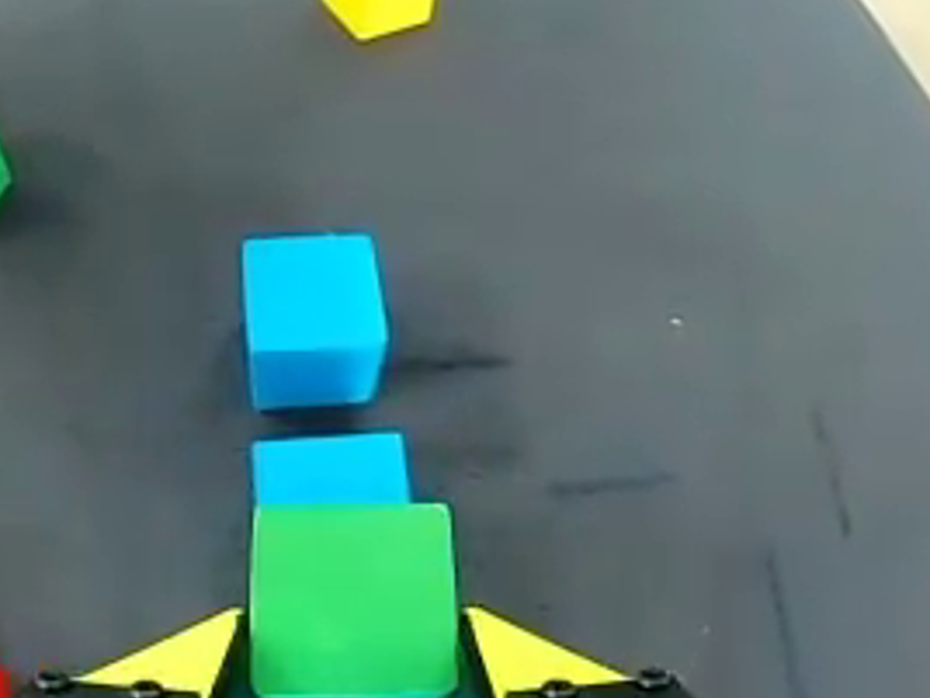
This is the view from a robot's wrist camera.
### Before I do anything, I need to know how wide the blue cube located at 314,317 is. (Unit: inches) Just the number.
1.2

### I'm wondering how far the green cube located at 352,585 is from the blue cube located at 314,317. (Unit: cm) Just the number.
7.0

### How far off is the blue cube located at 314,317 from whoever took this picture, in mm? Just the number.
159

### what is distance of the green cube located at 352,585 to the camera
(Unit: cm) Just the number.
10.3

